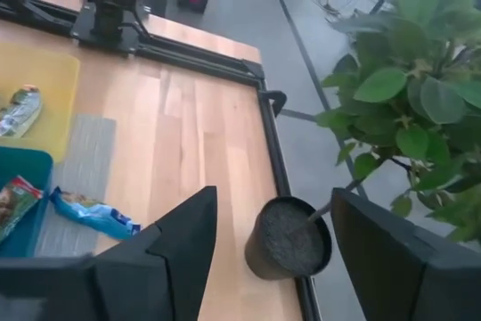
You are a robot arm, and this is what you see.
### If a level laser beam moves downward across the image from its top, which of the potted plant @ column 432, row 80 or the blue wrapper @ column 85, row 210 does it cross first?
the potted plant

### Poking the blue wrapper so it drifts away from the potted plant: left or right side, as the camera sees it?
right

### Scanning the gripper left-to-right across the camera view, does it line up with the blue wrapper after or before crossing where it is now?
before

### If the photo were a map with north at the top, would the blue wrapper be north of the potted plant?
no

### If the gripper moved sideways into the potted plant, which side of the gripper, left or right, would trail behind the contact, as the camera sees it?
left

